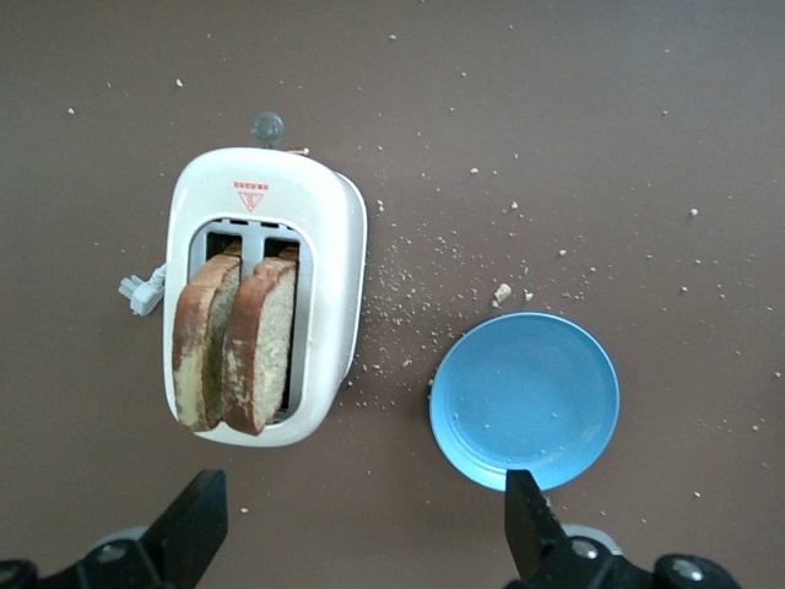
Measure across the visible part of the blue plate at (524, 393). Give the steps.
True size ≈ 19.5 cm
Edges: (431, 401), (618, 401)
Size in the image = 618 - 431 = 187 px
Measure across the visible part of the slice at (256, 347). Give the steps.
True size ≈ 11.0 cm
Edges: (248, 433), (266, 257)
Size in the image = √((266 - 248)² + (433 - 257)²) = 177 px
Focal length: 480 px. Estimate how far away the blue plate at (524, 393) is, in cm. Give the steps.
Distance from the camera = focal length · true size / size in the image = 480 · 19.5 / 187 = 50.1 cm
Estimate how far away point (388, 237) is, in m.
0.489
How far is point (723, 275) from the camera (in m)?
0.493
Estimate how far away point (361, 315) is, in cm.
50.3
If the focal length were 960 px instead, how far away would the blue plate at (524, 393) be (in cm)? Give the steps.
Distance from the camera = focal length · true size / size in the image = 960 · 19.5 / 187 = 100.1 cm
